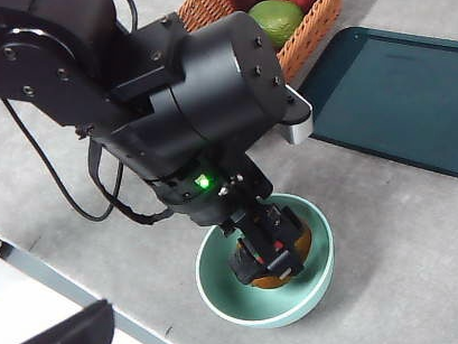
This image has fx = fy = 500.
Q1. Under 18 cm from my fingertips to the dark green tray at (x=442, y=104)?
A1. no

